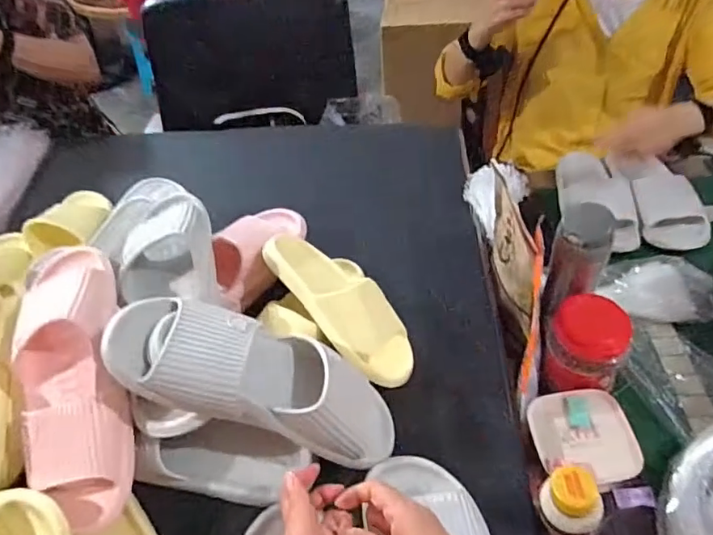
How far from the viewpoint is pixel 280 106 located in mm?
1272

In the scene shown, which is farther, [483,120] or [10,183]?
[483,120]

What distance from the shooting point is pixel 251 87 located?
1.27 m

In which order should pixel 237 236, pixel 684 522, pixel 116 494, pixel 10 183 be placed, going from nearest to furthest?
pixel 116 494 → pixel 684 522 → pixel 237 236 → pixel 10 183

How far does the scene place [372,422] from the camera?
1.912 feet

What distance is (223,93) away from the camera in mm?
1281

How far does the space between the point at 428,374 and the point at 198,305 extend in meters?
0.29

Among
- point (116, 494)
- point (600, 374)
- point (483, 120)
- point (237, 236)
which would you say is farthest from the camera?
point (483, 120)

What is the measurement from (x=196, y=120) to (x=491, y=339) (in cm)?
96.1

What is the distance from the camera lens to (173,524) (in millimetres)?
555

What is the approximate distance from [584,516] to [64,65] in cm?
127.1

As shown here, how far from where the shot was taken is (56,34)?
113.1 cm

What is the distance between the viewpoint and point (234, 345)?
0.51 m

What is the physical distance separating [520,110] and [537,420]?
0.72 m

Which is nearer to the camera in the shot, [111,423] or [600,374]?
[111,423]

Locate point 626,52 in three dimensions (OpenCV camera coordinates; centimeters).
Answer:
(50.4, -40.2, 98.6)

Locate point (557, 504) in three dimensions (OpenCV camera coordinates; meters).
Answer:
(0.184, 0.217, 0.485)

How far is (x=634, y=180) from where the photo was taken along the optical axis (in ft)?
2.97

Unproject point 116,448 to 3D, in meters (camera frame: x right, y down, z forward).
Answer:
(-0.237, 0.178, 0.522)

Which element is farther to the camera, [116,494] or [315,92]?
[315,92]

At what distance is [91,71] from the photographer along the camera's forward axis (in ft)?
3.94

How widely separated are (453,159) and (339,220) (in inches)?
11.06

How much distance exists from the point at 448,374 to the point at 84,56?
1.06 meters
